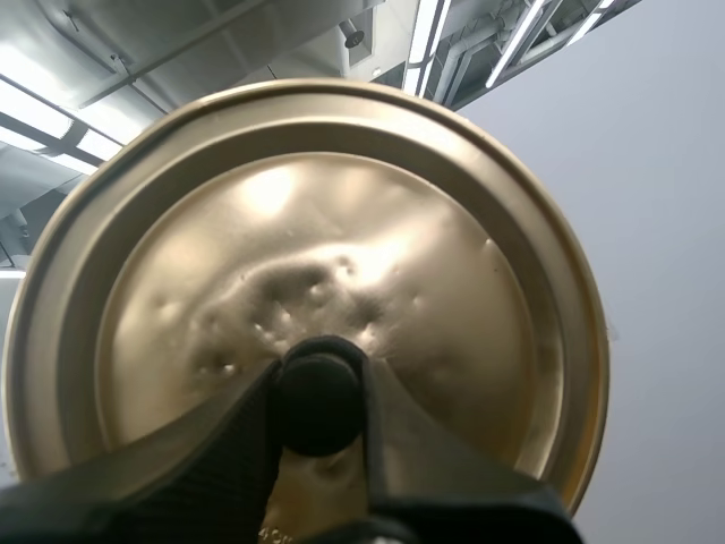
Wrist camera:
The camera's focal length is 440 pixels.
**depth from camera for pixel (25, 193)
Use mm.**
2887 millimetres.

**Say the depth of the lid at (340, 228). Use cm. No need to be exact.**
14 centimetres.

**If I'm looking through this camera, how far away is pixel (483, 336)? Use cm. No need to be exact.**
14 centimetres.

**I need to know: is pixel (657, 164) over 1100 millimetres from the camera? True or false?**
False.

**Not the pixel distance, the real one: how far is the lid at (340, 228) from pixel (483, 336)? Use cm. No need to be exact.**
6 centimetres.

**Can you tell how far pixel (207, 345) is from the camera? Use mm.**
134 millimetres.

